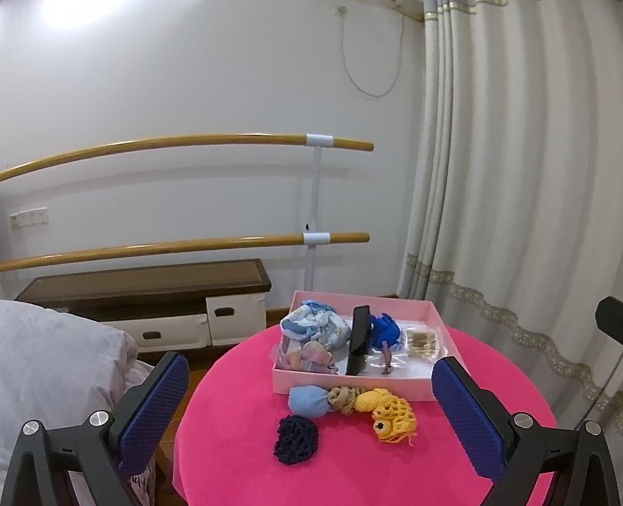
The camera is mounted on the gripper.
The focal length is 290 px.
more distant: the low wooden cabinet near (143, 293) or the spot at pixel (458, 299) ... spot at pixel (458, 299)
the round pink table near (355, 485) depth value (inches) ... 10
